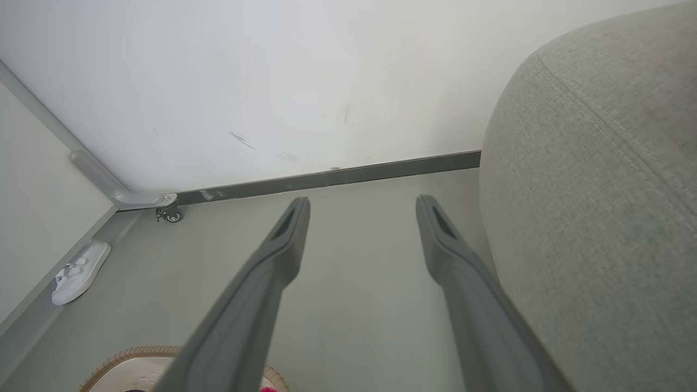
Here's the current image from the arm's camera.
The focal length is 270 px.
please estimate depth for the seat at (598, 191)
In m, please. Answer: around 0.146 m
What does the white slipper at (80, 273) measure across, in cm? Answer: around 7.3 cm
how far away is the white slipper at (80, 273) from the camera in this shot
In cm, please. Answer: around 64.2 cm
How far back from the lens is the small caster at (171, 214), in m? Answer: around 0.731 m
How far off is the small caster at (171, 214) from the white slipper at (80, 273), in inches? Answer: around 9.7 in
